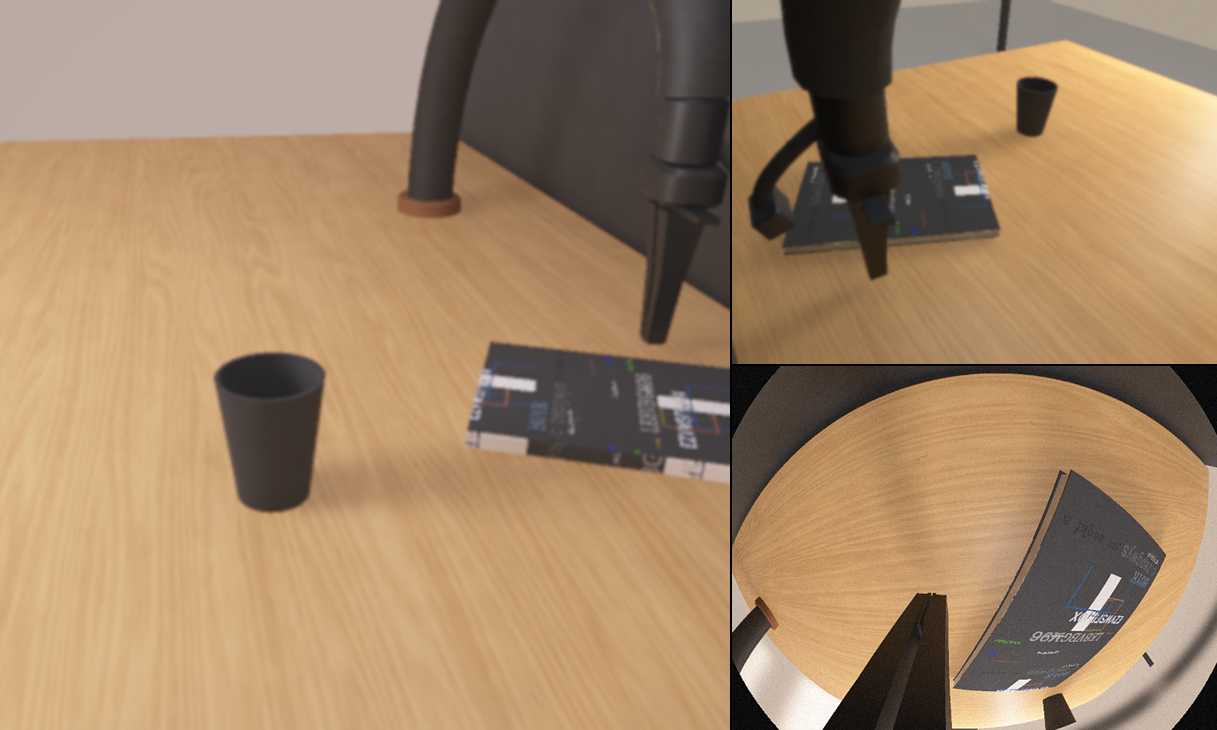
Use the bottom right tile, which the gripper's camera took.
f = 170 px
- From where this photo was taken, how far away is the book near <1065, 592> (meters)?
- 0.096 m
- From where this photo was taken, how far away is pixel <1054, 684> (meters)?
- 0.171 m
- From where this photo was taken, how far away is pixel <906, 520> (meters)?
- 0.089 m
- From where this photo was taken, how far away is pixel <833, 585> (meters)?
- 0.107 m
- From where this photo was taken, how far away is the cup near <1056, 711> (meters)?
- 0.191 m
